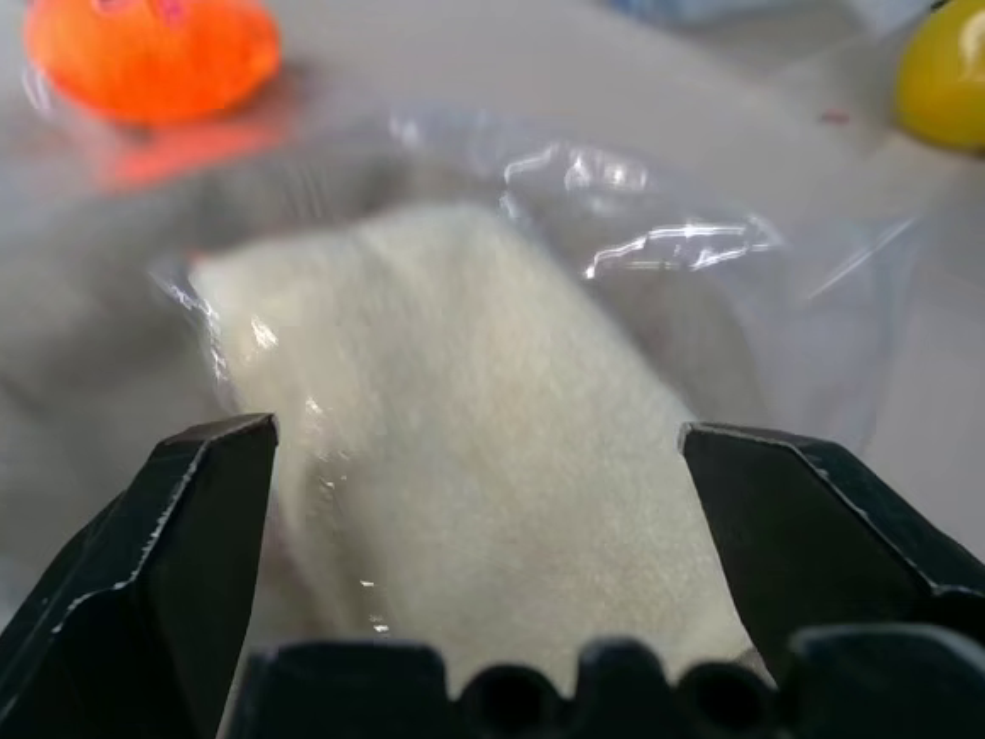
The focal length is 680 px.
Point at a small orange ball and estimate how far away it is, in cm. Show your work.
Position in the image: (138, 60)
Endpoints: (33, 62), (279, 62)
Size in pixels = 279 - 33 = 246 px
Actual size ≈ 9.2 cm
Distance from the camera = focal length * actual size / size in pixels = 680 * 9.2 / 246 = 25.4 cm
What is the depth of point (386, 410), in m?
0.133
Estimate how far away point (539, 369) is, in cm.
14.8
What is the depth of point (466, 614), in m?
0.116
